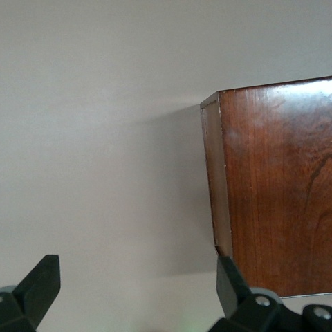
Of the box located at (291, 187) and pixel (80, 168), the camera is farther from pixel (80, 168).
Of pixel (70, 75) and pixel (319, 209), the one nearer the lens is pixel (319, 209).
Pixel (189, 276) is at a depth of 66.4 cm.
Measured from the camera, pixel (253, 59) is 59.6 cm away.
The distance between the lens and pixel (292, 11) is 58.3 cm.
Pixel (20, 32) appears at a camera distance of 58.8 cm.
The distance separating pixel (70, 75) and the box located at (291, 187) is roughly 51.0 cm.
